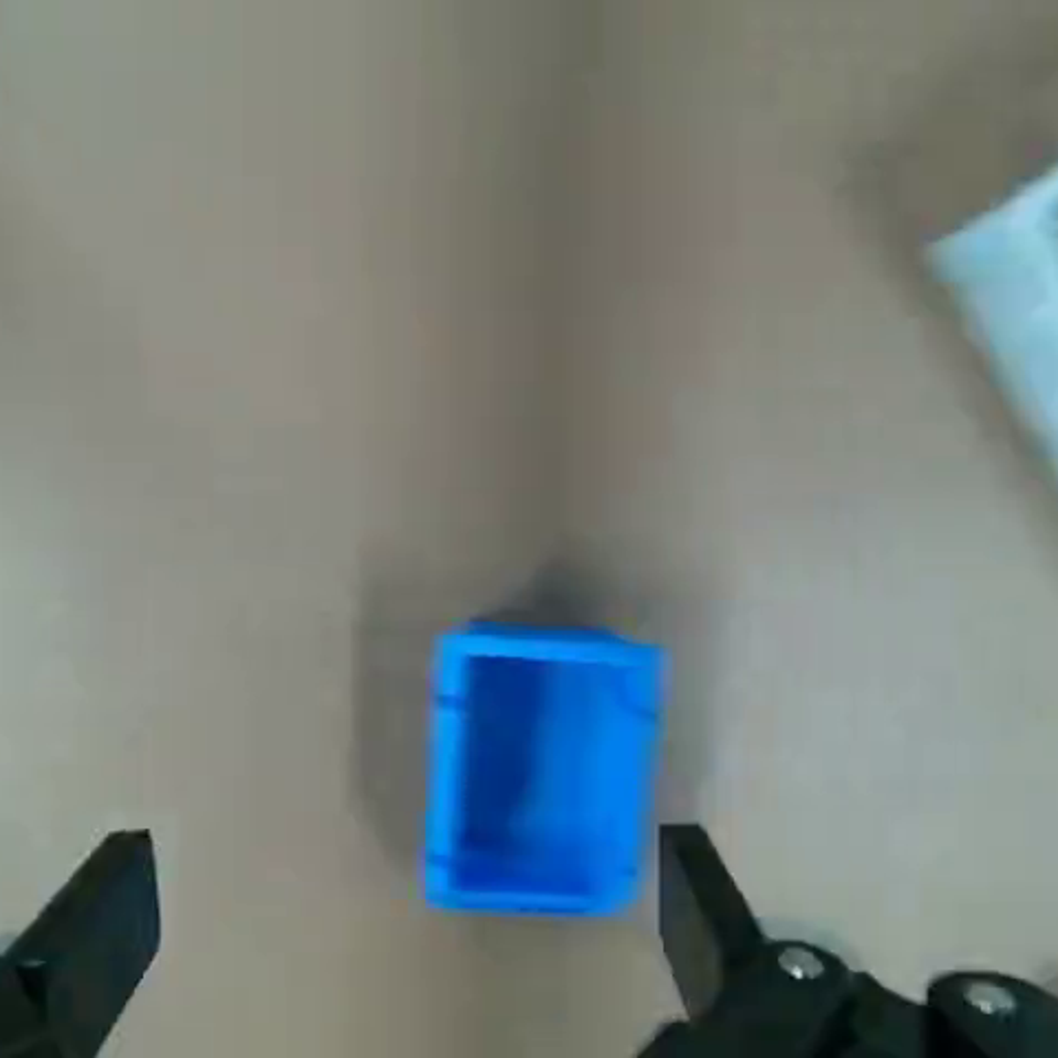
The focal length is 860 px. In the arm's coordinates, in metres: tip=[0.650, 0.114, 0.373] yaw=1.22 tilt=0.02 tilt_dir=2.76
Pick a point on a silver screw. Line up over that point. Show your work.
Silver screw: at (801, 964)
Spot straight below the gripper: (451, 566)
Error right in the image ~ 0.047 m
Error up in the image ~ 0.012 m (measured parallel to the ground, though from here the point appears below the landing spot)
Image right, in the arm's axes = (cos(yaw), sin(yaw)) = (cos(1.22), sin(1.22)) = (0.344, 0.939)
Image up, in the arm's axes = (-sin(yaw), cos(yaw)) = (-0.939, 0.344)
Move = error right * image right + error up * image up = 0.047 * (0.344, 0.939) + 0.012 * (-0.939, 0.344) = (0.005, 0.048) m
Goal = tip + move = (0.650, 0.114) + (0.005, 0.048) = (0.655, 0.162) m
Distance to move = sqrt(0.005**2 + 0.048**2) = 0.048 m
Lined up to begin with (within 0.02 m)? 0.048 >= 0.02, so no
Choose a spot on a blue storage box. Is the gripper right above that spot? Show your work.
Blue storage box: at (545, 715)
Spot straight below the gripper: (451, 566)
Error right in the image ~ 0.057 m
Error up in the image ~ -0.093 m
Image right, in the arm's axes = (cos(yaw), sin(yaw)) = (cos(1.22), sin(1.22)) = (0.344, 0.939)
Image up, in the arm's axes = (-sin(yaw), cos(yaw)) = (-0.939, 0.344)
Move = error right * image right + error up * image up = 0.057 * (0.344, 0.939) + (-0.093) * (-0.939, 0.344) = (0.107, 0.022) m
Goal = tip + move = (0.650, 0.114) + (0.107, 0.022) = (0.757, 0.136) m
Distance to move = sqrt(0.107**2 + 0.022**2) = 0.109 m
Lined up (within 0.02 m)? 0.109 >= 0.02, so no
